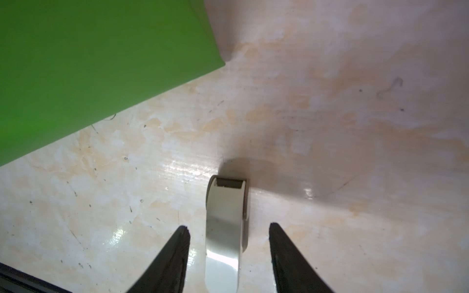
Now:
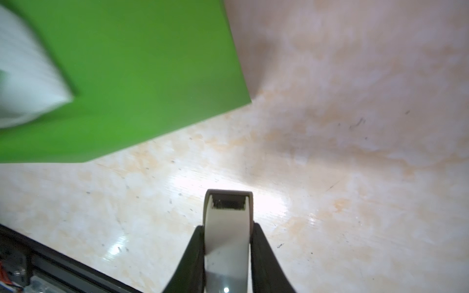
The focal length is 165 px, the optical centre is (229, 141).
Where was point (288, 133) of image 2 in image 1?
[282, 109]
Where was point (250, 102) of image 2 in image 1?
[223, 65]
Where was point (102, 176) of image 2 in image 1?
[42, 181]
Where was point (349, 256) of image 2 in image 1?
[366, 271]
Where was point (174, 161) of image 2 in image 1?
[127, 158]
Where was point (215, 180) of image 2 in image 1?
[183, 181]
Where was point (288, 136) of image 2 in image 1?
[283, 113]
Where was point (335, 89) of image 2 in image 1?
[356, 32]
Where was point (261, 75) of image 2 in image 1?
[238, 18]
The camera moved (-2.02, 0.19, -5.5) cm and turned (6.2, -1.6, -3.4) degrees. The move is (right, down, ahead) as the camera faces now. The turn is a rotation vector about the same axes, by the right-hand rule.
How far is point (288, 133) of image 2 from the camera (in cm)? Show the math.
In image 1: (282, 109)
Lens distortion: small
Without the rotation = (282, 109) rotated by (-6.2, 1.6, 3.4) degrees = (288, 130)
Disparity in y = 130 - 133 = -3 px, too small to triangulate
Depth ≈ 16.6 cm
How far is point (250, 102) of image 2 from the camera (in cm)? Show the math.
In image 1: (223, 65)
Lens distortion: small, but non-square pixels can throw off triangulation
Depth ≈ 17.1 cm
